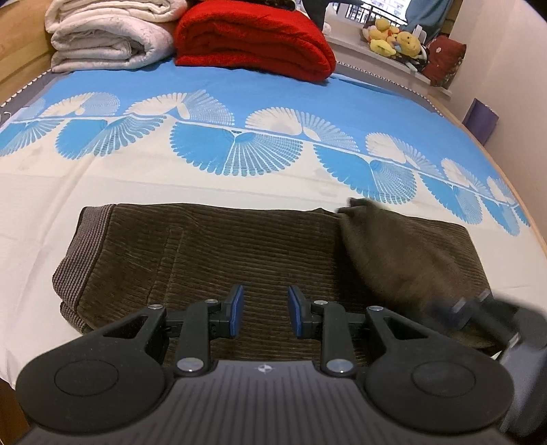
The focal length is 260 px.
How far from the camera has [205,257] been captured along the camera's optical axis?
286 millimetres

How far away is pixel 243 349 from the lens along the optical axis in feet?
0.778

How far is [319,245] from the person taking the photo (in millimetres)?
326

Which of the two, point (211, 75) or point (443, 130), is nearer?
point (211, 75)

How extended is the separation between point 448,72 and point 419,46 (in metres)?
0.239

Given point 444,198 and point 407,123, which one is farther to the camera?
point 407,123

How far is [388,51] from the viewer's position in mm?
1047

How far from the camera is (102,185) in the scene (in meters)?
0.337

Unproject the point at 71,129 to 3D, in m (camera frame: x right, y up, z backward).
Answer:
(-0.445, 0.227, -0.408)

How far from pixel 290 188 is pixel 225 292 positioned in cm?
22.5

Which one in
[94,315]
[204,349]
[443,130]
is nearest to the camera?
[204,349]

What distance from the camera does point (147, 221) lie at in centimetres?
27.2

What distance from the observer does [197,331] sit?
0.077m

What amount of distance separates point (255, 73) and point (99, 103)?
52.3 centimetres

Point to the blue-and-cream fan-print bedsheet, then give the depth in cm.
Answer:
[211, 182], 39.4 cm

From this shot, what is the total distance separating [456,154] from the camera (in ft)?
2.476

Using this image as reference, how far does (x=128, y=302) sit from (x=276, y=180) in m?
0.302

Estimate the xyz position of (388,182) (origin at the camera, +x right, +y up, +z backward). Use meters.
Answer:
(0.265, 0.106, -0.509)
